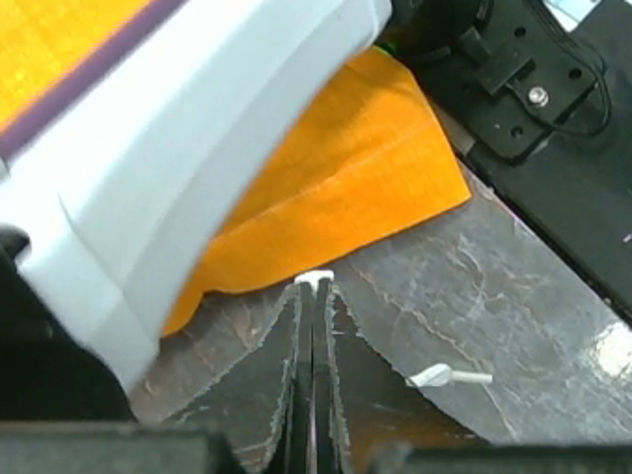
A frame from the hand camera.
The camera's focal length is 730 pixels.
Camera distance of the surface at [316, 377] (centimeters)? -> About 9.9 centimeters.
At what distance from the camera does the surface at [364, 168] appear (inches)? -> About 14.4 inches.
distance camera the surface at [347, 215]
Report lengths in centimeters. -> About 37.8 centimeters.
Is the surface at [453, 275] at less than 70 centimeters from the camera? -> Yes.
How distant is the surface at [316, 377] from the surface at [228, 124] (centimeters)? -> About 12.3 centimeters.
